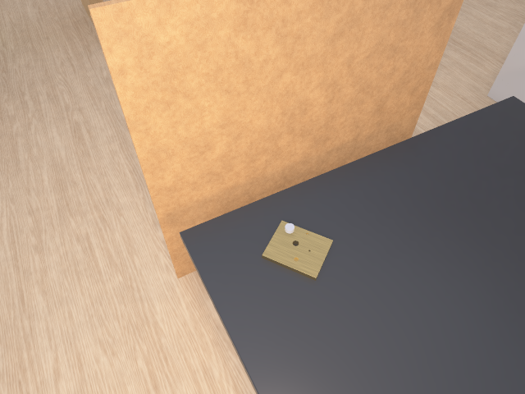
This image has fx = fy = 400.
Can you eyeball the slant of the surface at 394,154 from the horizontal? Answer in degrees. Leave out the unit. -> 0
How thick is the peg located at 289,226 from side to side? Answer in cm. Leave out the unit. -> 2.3
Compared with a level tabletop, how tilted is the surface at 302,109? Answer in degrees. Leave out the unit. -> 90
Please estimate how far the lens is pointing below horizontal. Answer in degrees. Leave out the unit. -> 50
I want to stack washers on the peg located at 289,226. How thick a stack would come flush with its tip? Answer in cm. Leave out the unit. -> 1.2
